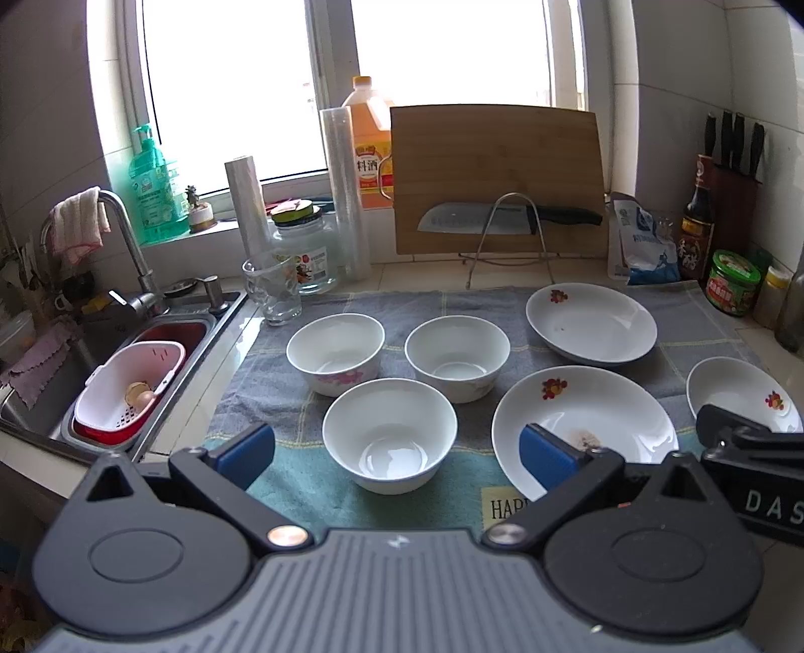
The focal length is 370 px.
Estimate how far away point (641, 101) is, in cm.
48.0
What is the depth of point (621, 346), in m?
0.430
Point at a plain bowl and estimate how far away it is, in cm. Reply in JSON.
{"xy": [458, 358], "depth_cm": 44.1}
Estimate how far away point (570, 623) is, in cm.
3.8
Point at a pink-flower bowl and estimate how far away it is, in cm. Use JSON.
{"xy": [335, 353], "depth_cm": 45.5}
